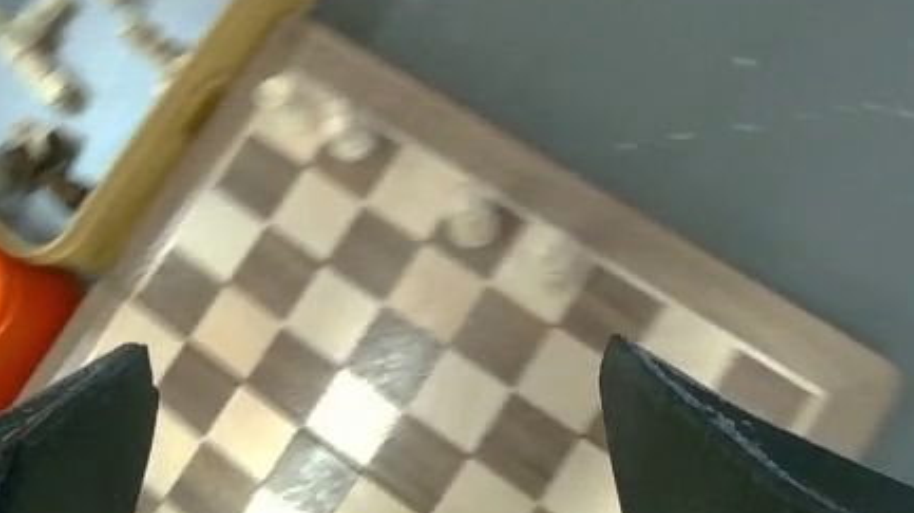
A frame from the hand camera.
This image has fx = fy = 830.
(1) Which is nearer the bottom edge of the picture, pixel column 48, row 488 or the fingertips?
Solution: pixel column 48, row 488
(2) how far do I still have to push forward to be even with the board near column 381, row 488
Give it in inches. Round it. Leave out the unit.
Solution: 2
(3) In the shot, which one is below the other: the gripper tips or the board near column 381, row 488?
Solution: the board near column 381, row 488
